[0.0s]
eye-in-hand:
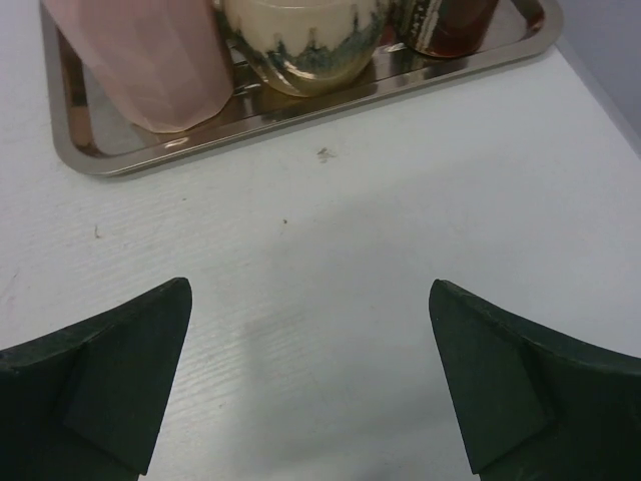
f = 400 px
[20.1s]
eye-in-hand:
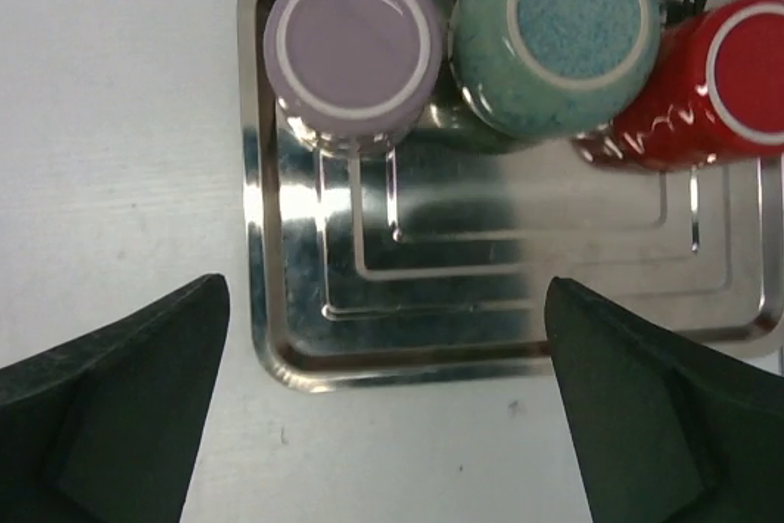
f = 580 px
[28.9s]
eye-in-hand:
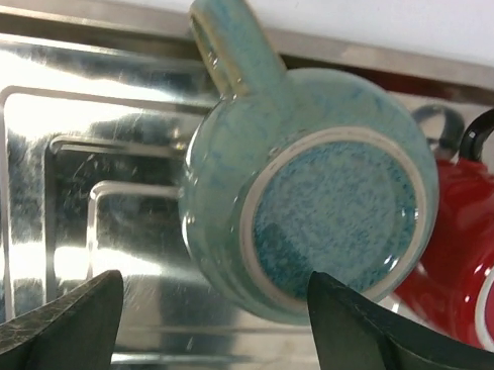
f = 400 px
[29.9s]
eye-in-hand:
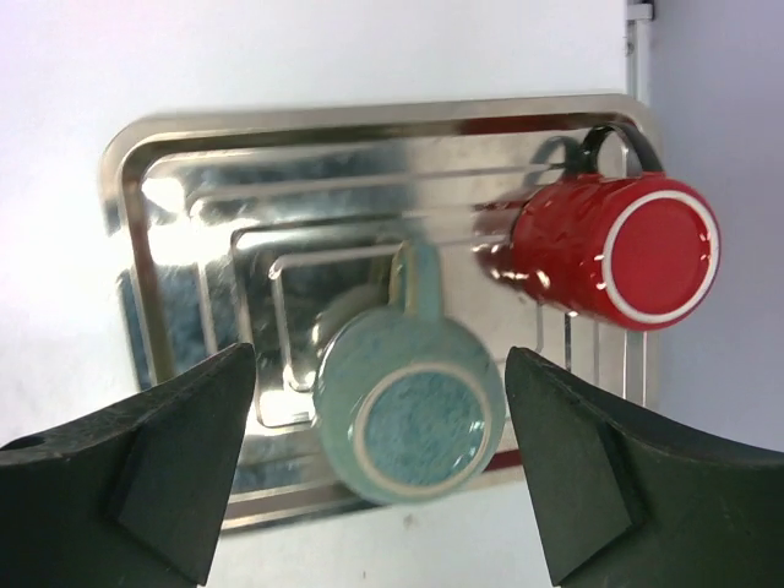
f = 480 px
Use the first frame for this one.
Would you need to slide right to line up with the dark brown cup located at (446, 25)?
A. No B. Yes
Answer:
B.
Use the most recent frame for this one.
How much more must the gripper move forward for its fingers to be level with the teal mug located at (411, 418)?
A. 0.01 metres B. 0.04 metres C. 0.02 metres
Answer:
C.
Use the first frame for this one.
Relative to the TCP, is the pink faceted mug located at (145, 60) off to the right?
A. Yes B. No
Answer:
B.
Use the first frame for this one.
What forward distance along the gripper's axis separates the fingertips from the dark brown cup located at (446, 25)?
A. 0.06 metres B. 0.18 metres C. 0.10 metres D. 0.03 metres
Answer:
B.
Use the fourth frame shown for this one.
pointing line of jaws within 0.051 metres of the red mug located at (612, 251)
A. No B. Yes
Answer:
A.
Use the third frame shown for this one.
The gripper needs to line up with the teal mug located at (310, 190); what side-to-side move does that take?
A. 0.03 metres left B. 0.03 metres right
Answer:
B.
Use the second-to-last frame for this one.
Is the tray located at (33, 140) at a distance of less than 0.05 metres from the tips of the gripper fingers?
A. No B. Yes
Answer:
A.
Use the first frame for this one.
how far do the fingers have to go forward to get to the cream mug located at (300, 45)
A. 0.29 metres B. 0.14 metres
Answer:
B.
